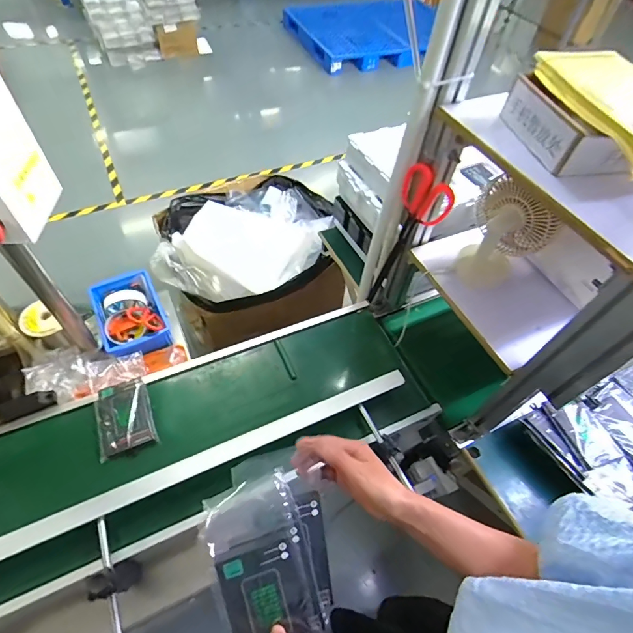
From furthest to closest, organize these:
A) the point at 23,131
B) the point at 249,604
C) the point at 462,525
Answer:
the point at 23,131 > the point at 462,525 > the point at 249,604

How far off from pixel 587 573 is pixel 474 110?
623 millimetres

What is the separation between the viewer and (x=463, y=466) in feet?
2.792

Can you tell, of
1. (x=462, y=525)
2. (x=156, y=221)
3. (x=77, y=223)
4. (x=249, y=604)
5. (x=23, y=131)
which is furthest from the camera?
(x=77, y=223)

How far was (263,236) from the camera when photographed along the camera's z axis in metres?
1.324

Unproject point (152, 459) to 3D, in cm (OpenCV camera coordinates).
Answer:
(-28.2, 24.5, 67.6)

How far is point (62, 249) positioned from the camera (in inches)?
83.38

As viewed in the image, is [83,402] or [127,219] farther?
[127,219]

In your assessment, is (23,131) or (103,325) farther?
(103,325)

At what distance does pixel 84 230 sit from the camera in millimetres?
2139

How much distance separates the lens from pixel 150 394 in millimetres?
733

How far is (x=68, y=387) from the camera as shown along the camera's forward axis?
0.797 meters

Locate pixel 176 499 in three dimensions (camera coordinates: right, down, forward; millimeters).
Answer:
(-255, 333, 717)

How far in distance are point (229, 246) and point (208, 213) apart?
122 millimetres

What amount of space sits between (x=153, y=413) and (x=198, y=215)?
75.8 cm

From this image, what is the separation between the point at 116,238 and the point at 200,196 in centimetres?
112.5

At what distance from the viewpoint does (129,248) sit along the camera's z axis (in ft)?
7.465

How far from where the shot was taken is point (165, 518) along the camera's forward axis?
2.269 ft

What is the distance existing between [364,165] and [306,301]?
437 mm

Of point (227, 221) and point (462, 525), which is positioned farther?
point (227, 221)

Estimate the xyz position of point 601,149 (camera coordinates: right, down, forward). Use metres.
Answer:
(0.333, -0.195, 0.460)

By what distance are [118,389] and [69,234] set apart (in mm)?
1784

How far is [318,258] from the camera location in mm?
1300
